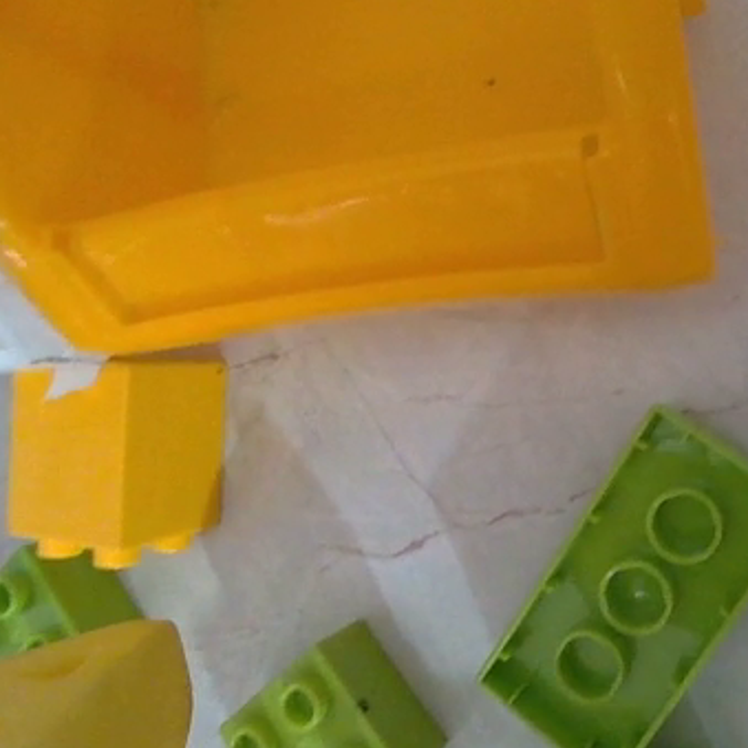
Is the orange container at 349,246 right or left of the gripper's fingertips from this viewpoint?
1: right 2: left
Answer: 2
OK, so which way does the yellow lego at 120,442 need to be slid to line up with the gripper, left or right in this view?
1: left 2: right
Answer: 2
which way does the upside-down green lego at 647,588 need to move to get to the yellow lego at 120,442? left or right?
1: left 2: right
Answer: 1
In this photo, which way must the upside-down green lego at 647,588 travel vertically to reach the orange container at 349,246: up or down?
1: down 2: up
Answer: 2
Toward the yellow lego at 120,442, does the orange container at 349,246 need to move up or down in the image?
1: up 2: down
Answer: 2
